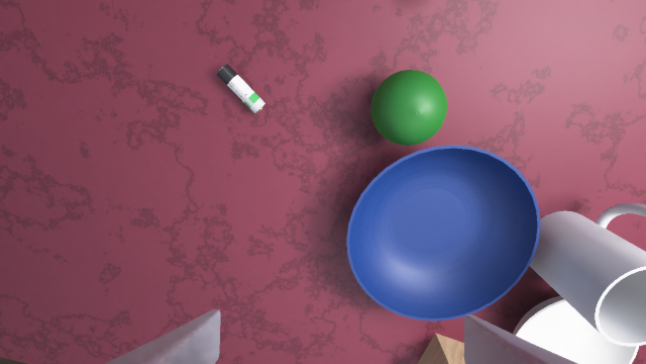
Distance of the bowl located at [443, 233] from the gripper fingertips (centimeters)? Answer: Close to 30.0 cm.
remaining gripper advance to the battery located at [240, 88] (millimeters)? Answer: The battery located at [240, 88]: 208 mm.
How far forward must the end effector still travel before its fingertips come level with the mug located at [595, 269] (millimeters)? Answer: Looks like 189 mm.
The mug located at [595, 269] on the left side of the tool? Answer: nope
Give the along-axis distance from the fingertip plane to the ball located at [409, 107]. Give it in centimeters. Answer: Approx. 16.6 cm.
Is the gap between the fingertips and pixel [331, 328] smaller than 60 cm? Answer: yep
